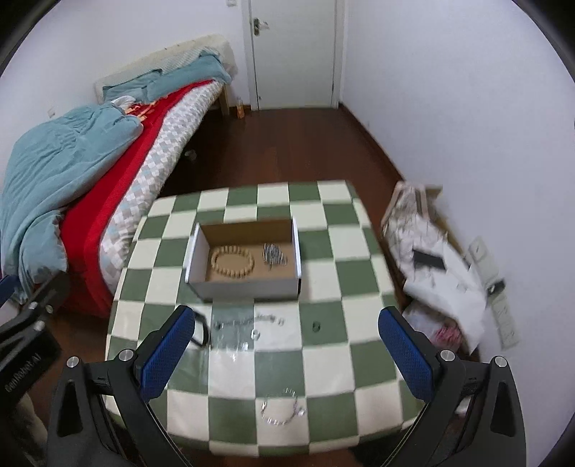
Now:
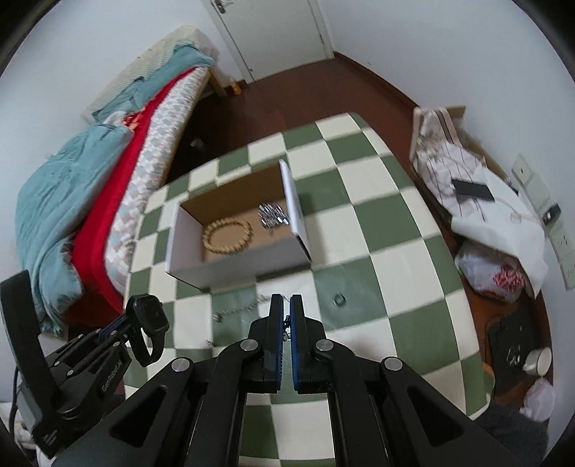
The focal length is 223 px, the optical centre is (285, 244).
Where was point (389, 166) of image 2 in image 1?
[367, 236]
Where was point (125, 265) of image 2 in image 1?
[119, 259]
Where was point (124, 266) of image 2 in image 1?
[118, 259]
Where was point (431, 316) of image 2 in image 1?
[379, 349]
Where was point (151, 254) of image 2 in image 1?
[152, 257]
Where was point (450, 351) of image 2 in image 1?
[390, 373]
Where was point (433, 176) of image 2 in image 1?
[398, 243]
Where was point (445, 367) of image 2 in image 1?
[387, 384]
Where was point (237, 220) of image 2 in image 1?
[243, 250]
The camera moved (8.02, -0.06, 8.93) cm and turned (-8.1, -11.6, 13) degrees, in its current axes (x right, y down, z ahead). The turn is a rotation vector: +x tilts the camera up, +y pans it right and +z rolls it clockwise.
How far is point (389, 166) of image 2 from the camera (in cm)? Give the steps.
Same point in image 1: (367, 236)
Lens distortion: too large to triangulate
Depth ≈ 31.4 cm
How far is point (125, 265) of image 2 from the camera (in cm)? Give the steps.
Same point in image 1: (119, 259)
Lens distortion: too large to triangulate
Depth ≈ 43.8 cm
